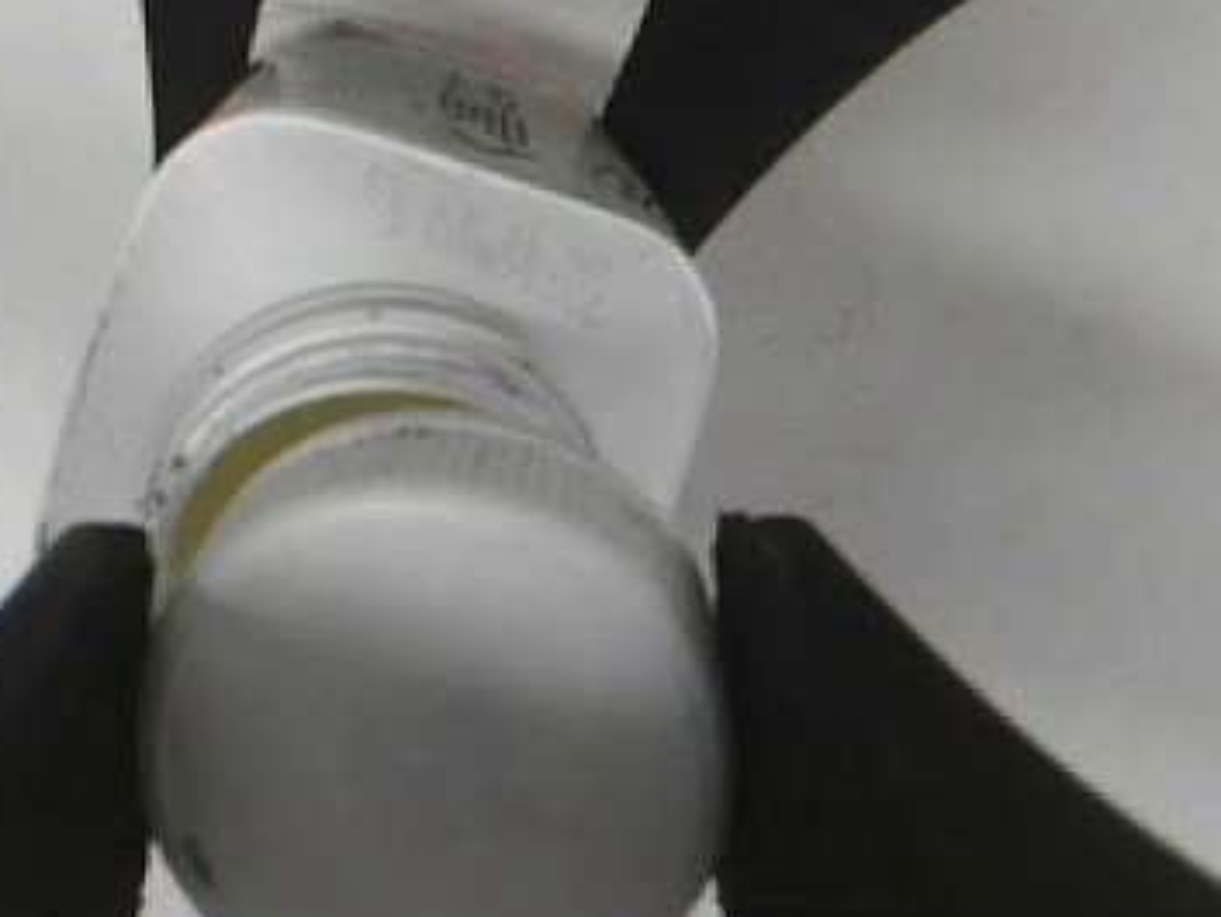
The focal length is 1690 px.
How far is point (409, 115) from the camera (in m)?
0.159
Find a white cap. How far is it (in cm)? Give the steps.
Location: (434, 711)
Edge pixels: (150, 719), (721, 719)
Apparent size = 721 - 150 = 571 px
Real size ~ 3.7 cm
Distance from the camera = focal length * real size / apparent size = 1690 * 3.7 / 571 = 11.0 cm
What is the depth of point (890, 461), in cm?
26.2
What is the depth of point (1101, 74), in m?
0.252
